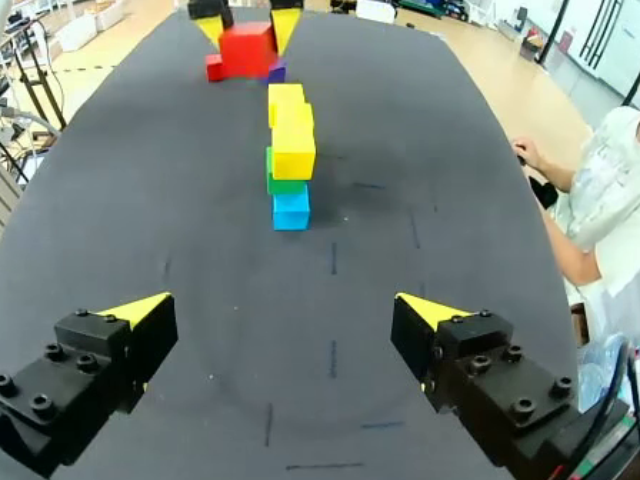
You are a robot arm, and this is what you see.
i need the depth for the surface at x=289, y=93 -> Roughly 24.0 centimeters.
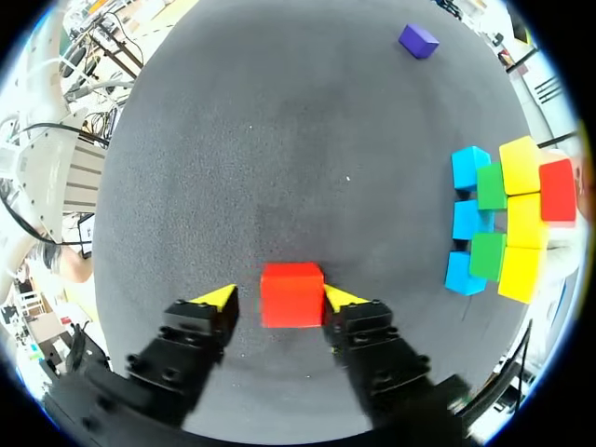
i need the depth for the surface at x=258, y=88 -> Roughly 12.1 centimeters.
